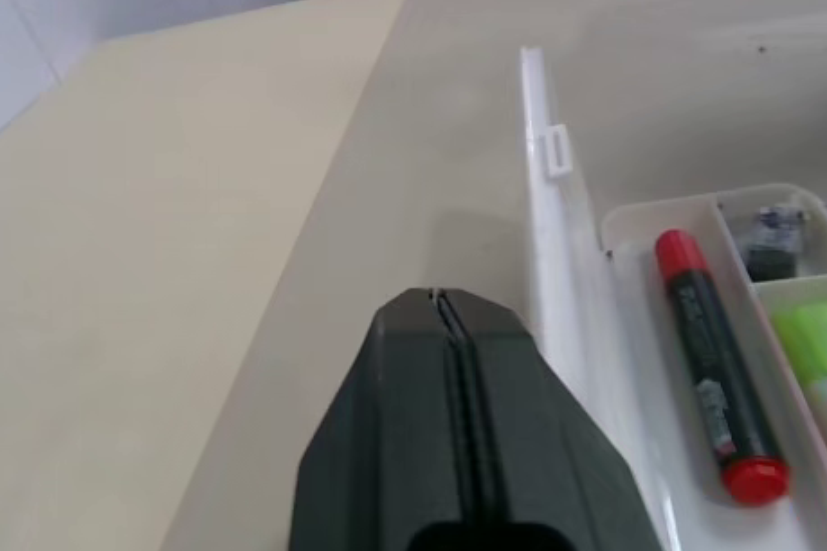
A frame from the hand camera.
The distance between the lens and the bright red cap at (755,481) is 0.206 m.
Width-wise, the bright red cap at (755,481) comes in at 0.018 m.
